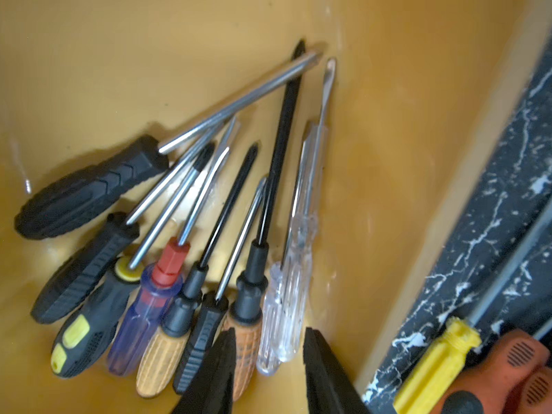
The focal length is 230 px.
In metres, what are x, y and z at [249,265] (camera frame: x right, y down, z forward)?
(-0.016, 0.032, 0.135)

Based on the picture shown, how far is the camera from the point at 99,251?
4.82 inches

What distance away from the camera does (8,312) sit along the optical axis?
0.124 m

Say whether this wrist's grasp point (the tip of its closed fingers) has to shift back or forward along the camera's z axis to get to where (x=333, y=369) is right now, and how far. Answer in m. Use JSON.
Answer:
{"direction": "back", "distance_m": 0.022}

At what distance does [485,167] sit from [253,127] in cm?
13.4

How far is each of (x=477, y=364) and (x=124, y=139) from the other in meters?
0.241

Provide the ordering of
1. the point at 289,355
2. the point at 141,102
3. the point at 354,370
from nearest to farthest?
1. the point at 354,370
2. the point at 141,102
3. the point at 289,355

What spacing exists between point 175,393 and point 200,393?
0.391 ft

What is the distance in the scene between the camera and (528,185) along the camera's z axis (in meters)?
0.134

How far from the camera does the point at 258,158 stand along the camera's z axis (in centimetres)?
12.6

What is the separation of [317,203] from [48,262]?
162 mm

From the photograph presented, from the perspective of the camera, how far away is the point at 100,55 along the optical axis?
10.2cm

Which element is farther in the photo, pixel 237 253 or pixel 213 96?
pixel 237 253

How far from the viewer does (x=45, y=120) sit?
108 mm

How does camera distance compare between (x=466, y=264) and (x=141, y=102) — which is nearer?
(x=141, y=102)

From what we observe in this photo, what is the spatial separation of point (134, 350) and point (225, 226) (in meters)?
0.096

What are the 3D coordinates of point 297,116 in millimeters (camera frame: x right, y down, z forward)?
(11, -43, 119)

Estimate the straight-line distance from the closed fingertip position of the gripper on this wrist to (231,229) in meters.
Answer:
0.063

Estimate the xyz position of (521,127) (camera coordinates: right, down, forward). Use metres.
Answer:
(0.135, -0.041, 0.131)

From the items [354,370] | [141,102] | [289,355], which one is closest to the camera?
[354,370]

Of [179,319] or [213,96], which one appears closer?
[213,96]

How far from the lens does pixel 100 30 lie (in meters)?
0.099

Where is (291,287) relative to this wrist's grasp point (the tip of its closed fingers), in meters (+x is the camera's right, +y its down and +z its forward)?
(0.010, -0.009, 0.039)

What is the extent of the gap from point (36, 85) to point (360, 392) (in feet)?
0.570

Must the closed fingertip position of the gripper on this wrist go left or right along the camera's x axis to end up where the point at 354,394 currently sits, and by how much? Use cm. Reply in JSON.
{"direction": "right", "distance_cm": 2.3}

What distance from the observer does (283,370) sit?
0.142 m

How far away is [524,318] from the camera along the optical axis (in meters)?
0.145
